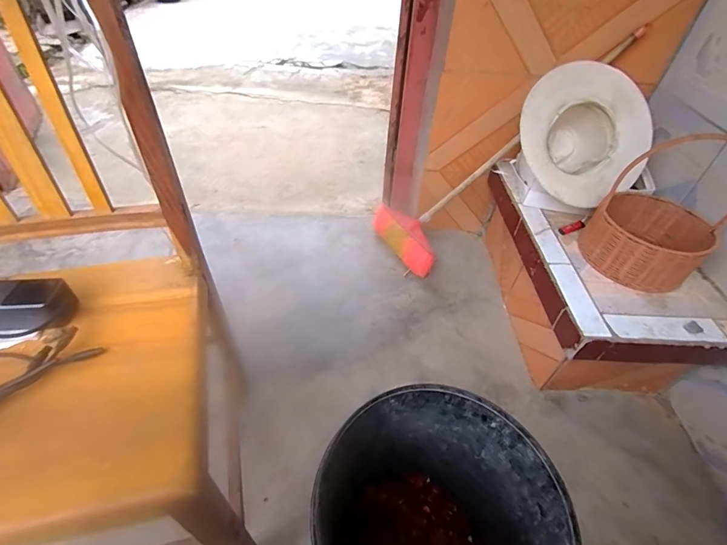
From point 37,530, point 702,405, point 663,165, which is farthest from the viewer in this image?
point 663,165

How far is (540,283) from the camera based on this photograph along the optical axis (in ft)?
2.79

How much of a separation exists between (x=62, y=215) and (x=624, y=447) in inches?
44.90

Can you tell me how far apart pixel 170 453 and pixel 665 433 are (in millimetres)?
1029

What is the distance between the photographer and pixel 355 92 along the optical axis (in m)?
2.54

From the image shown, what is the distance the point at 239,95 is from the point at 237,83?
220mm

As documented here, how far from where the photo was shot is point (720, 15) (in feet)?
2.68

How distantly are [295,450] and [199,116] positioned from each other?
1.88 meters

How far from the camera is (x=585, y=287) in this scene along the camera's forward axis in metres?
0.79

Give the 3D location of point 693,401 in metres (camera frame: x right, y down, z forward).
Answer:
(0.751, 0.293, 0.845)

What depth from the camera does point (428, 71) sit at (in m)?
1.12

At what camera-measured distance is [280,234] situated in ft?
4.46

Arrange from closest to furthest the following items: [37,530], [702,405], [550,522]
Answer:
[37,530], [550,522], [702,405]

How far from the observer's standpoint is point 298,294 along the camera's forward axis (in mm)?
1132

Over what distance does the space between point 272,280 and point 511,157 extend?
81.8 centimetres

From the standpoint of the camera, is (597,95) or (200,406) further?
(597,95)

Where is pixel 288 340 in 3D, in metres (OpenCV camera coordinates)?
(-0.205, 0.185, 1.015)

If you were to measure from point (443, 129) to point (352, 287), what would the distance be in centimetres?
55.0

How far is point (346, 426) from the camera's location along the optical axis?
19.77 inches

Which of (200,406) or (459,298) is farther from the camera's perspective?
(459,298)

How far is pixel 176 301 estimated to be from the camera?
0.54 m

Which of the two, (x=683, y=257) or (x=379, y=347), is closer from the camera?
(x=683, y=257)

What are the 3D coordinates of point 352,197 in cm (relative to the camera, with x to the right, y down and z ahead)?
(-4.8, -32.4, 159.6)
